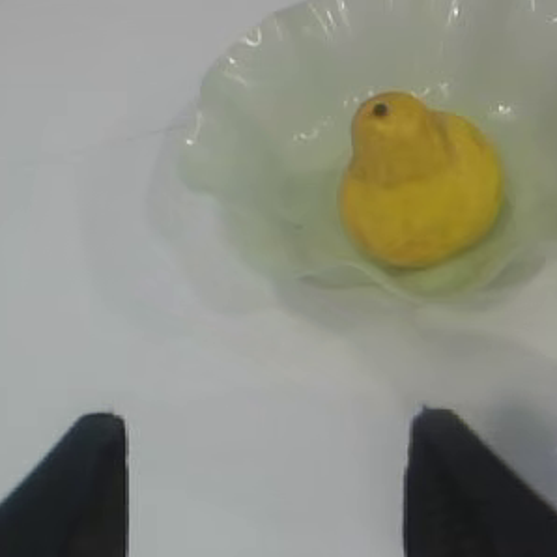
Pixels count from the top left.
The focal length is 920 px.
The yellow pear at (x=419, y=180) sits 391 mm from the camera.
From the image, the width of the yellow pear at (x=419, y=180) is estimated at 70 mm.
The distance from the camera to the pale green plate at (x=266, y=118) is 482 mm.
